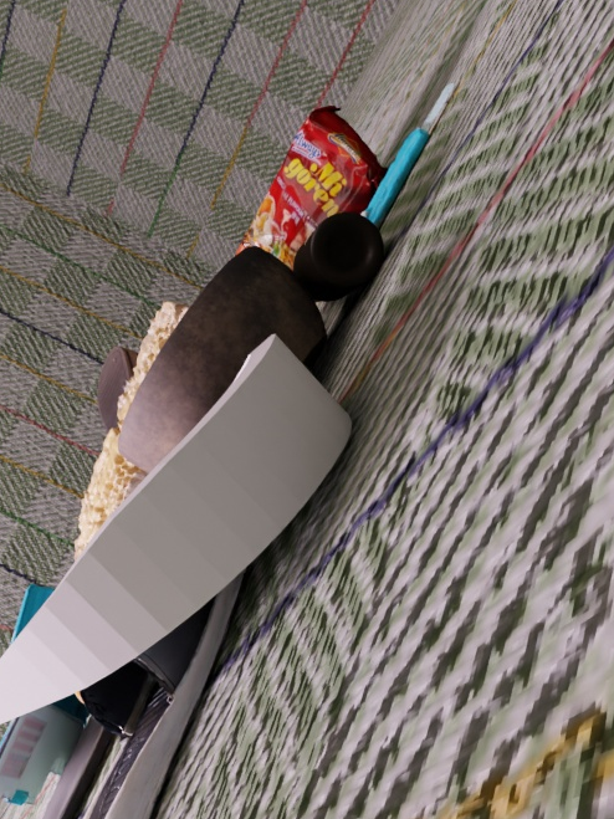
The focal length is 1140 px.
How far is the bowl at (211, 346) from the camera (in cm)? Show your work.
Endpoints: (119, 444), (315, 303)
Real size ≈ 15.6 cm
Size in pixels = √((315 - 119)² + (444 - 303)²) = 241 px
Distance = focal length × real size / size in pixels = 1140 × 15.6 / 241 = 73.8 cm
